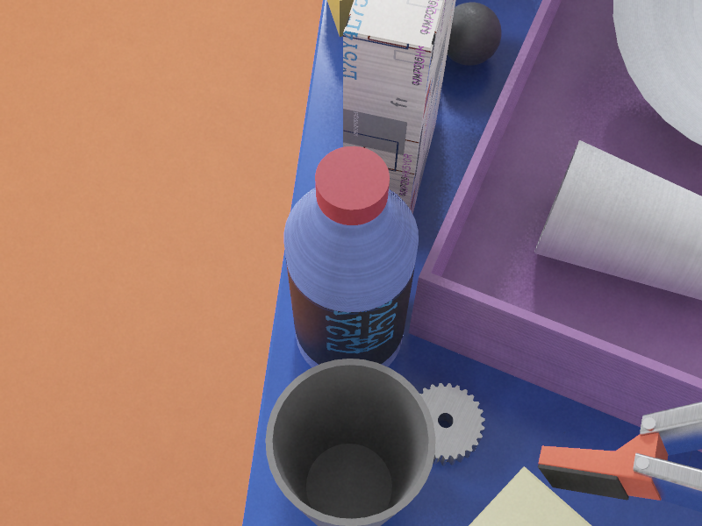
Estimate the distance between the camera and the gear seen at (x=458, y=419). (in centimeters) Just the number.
47.1

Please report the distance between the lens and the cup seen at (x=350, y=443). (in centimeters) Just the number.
47.4

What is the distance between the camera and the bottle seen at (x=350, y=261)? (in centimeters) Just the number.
37.9

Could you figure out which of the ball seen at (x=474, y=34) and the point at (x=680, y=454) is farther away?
ball seen at (x=474, y=34)

